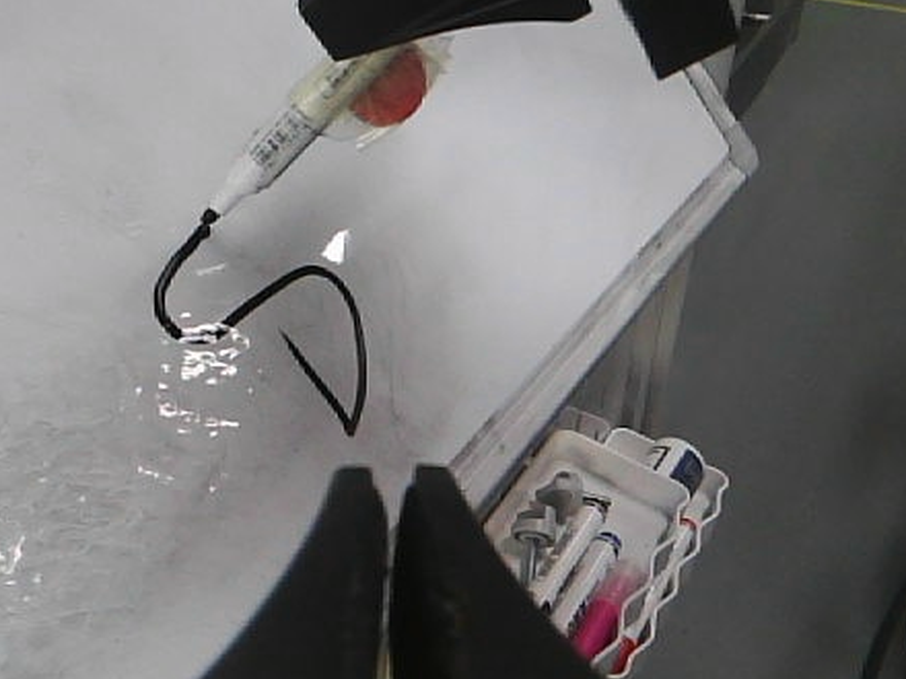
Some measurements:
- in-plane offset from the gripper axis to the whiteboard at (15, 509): 3.8 in to the left; 3.3 in down
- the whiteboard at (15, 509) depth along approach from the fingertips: 5.1 in
